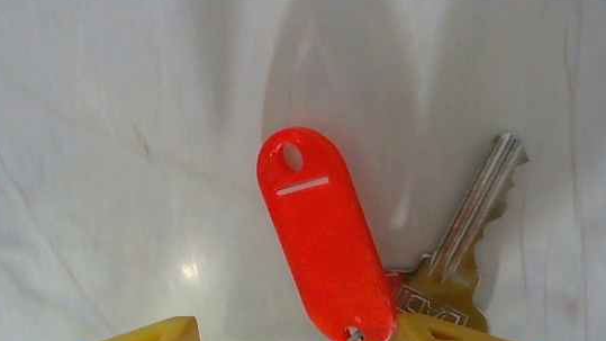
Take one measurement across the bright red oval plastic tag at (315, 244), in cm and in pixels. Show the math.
Actual span ≈ 1.8 cm
Endpoints: (286, 255), (367, 225)
Span in the image = √((367 - 286)² + (255 - 225)²) = 86 px
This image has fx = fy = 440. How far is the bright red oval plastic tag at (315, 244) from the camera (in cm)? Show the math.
Depth = focal length · actual span / span in the image = 440 · 1.8 / 86 = 9.2 cm
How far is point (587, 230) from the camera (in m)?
0.083
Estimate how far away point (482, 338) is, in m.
0.077
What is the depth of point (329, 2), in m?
0.088
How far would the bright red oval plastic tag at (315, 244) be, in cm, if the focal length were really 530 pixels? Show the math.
Depth = focal length · actual span / span in the image = 530 · 1.8 / 86 = 11.1 cm
